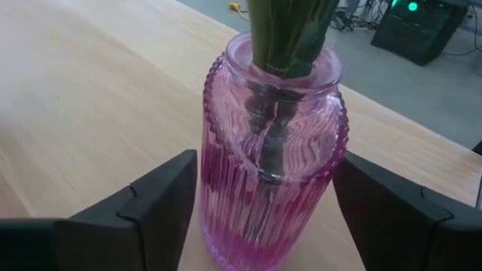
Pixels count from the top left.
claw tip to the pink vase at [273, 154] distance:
1.2 in
